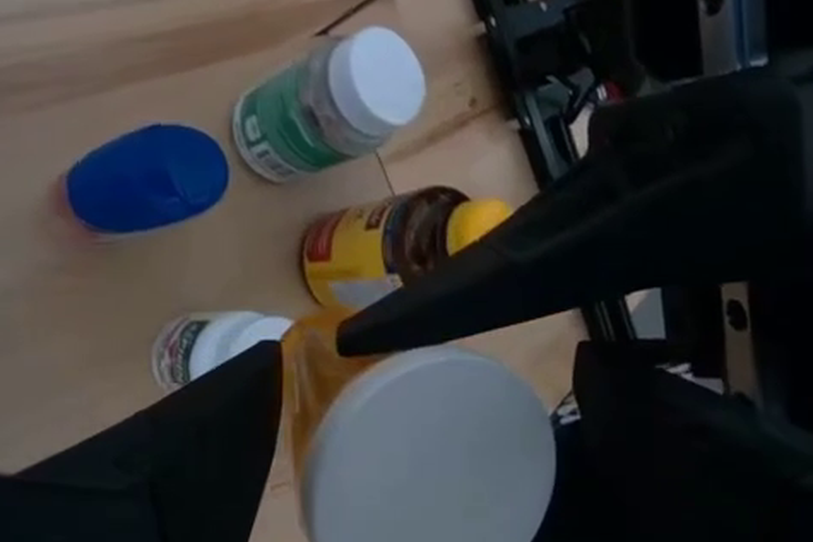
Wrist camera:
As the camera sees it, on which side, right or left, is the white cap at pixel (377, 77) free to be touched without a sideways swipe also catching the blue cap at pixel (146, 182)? right
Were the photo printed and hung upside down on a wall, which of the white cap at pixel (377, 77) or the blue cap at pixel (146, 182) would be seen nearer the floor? the white cap
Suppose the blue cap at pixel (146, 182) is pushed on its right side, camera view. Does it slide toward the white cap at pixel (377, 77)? no
